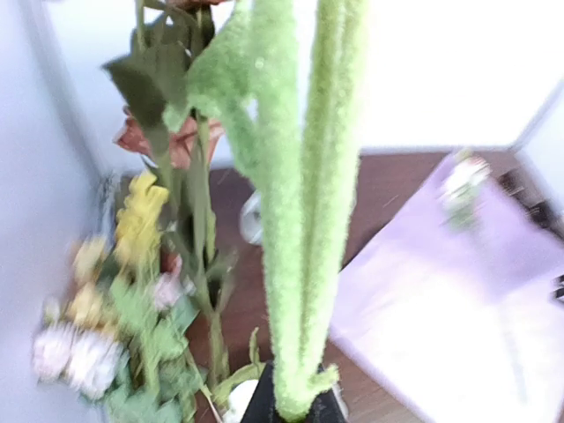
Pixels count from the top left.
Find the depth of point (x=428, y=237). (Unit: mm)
490 mm
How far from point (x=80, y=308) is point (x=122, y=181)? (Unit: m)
0.272 m
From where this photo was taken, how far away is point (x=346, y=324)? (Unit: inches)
15.5 in
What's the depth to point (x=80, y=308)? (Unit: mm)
292 mm
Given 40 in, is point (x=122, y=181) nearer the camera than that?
Yes
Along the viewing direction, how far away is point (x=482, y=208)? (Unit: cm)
55.4 cm
